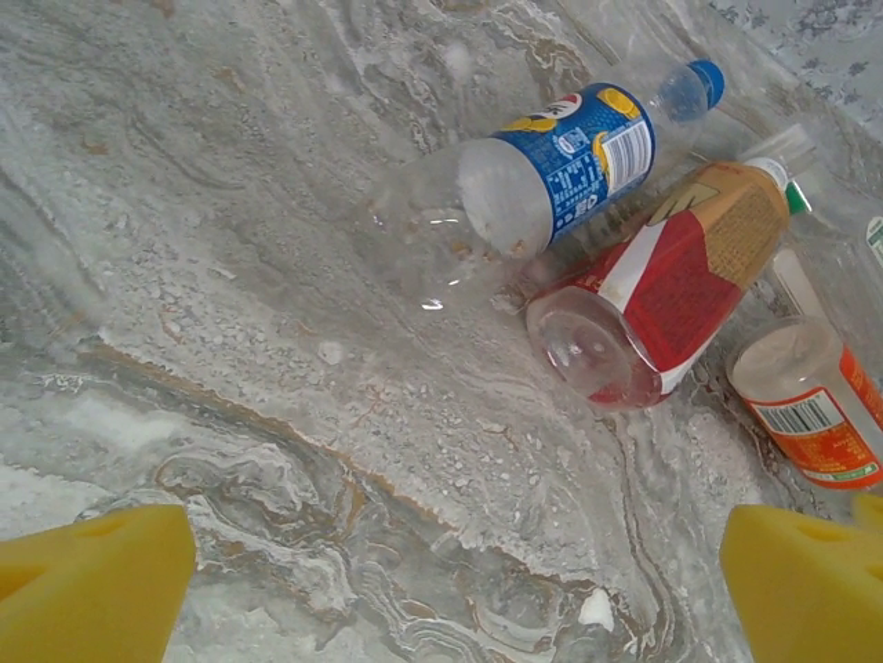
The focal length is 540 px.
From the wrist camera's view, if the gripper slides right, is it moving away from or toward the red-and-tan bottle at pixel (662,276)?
Toward
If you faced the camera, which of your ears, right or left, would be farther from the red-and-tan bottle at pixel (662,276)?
Right
